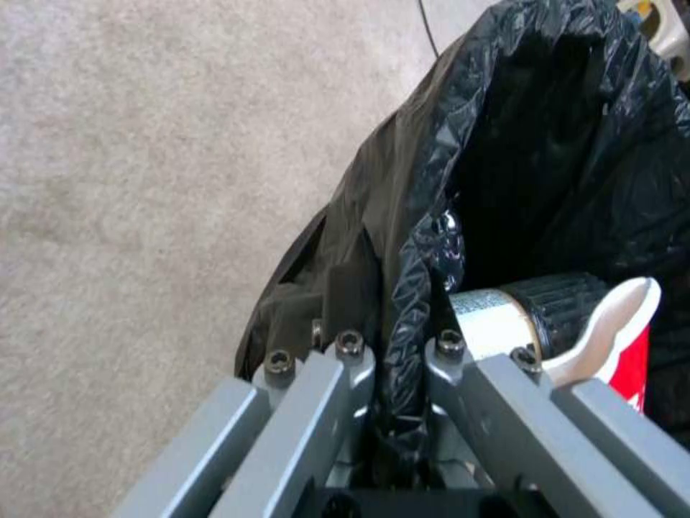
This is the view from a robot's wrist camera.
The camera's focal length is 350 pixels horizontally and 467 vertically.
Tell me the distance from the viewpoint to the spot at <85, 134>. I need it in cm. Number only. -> 38.6
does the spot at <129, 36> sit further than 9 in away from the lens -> yes
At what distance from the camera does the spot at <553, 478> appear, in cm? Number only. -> 6.0
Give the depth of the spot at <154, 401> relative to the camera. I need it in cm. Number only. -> 35.1
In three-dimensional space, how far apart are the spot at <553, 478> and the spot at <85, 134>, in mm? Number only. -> 476
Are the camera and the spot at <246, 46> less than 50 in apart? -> yes
